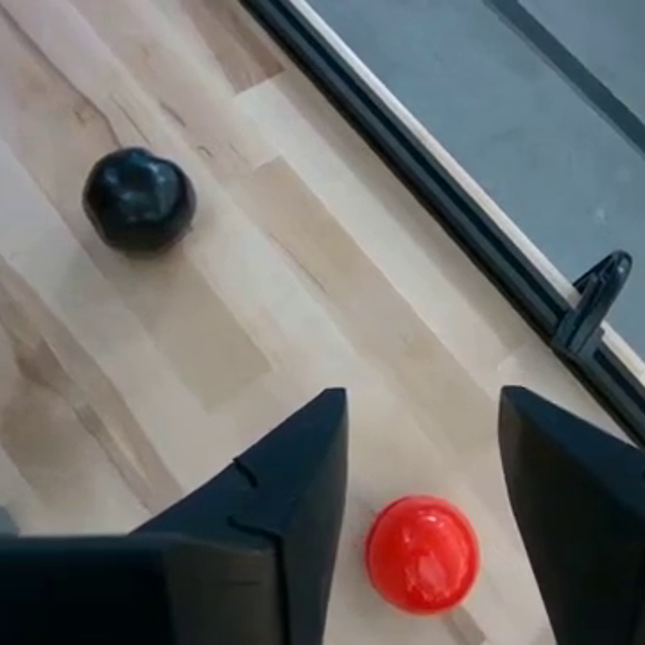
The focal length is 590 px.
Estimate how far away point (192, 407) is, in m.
0.315
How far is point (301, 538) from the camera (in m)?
0.069
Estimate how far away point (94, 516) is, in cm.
29.0
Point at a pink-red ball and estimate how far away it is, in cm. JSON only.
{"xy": [421, 552], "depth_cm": 27.1}
